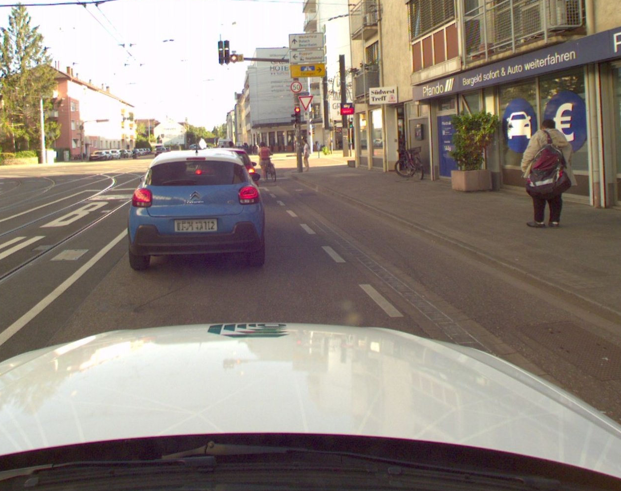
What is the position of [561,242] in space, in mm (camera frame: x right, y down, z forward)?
(3082, -111, 6662)

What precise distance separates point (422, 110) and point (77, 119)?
65.9m

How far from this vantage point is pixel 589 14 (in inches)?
330

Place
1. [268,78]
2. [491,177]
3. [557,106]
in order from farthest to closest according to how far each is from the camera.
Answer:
[268,78], [491,177], [557,106]

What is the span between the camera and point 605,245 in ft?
21.1

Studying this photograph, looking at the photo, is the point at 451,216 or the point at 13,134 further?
the point at 13,134

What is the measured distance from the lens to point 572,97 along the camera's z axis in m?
9.48

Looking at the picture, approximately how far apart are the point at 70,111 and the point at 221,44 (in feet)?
174

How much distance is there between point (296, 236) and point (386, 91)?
11143 millimetres

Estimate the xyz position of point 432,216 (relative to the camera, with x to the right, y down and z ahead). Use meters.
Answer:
(2.11, -0.56, 9.02)

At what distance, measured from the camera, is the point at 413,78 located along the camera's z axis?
14.4 metres

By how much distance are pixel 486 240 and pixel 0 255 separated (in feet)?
22.5

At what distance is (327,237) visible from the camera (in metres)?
8.09

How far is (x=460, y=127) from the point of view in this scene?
11806mm

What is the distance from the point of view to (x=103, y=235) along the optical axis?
8116mm

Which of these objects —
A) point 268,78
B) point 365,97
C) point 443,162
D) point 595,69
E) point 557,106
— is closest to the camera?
point 595,69

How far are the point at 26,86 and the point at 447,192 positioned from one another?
61.8 metres

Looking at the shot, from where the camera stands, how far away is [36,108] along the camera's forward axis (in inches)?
2441

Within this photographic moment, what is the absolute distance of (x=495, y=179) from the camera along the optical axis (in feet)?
40.0

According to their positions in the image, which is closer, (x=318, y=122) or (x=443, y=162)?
(x=443, y=162)

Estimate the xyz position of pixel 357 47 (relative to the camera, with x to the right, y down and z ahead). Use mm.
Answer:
(2186, -8986, 21386)

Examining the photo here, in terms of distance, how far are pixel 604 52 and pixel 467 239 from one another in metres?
3.82

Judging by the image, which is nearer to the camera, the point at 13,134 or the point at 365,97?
the point at 365,97
